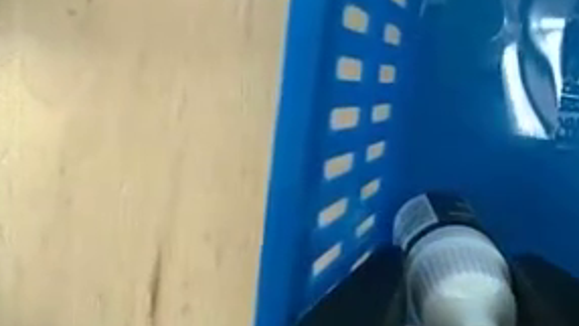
Question: how far is it the spot at x=343, y=116 to the tiny white-capped bottle at x=458, y=300
Answer: 0.031 m

Question: how far is it the spot at x=377, y=156 to the spot at x=108, y=292
Answer: 0.072 m

Question: how far is it the spot at x=7, y=201 to the spot at x=280, y=173
Answer: 0.094 m

Question: how far is it the spot at x=55, y=294 to the spot at x=539, y=100
Answer: 0.112 m

Question: Say the depth of the tiny white-capped bottle at x=458, y=300.
Answer: 0.090 m

Question: Which one is farther, camera-wise: the spot at x=343, y=116 or the spot at x=539, y=100?
Answer: The spot at x=539, y=100

